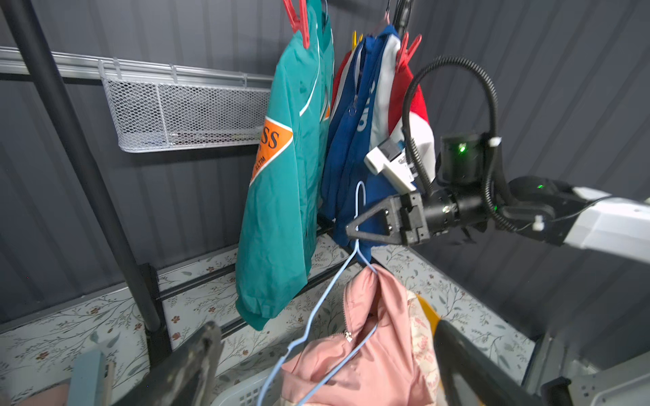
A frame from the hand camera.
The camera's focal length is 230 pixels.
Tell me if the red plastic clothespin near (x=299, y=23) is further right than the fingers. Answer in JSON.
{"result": false}

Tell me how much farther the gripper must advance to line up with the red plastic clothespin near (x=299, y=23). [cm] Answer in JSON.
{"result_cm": 27.9}

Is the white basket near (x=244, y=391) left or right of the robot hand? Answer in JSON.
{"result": "left"}

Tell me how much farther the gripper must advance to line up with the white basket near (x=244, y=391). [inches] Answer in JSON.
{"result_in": 4.8}

